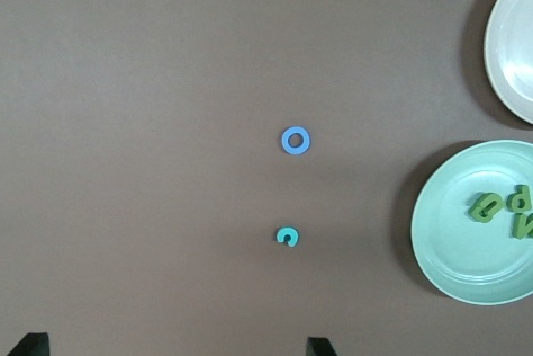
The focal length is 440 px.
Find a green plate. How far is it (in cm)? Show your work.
Position in the image: (473, 260)
Opposite edges: (486, 142), (486, 304)
Size in pixels = 304 - 142 = 162 px
Physical size ≈ 19.7 cm
Distance from the camera = focal length × physical size / size in pixels = 440 × 19.7 / 162 = 53.5 cm
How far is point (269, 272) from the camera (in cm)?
54.3
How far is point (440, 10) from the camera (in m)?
0.489
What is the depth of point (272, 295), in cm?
54.9
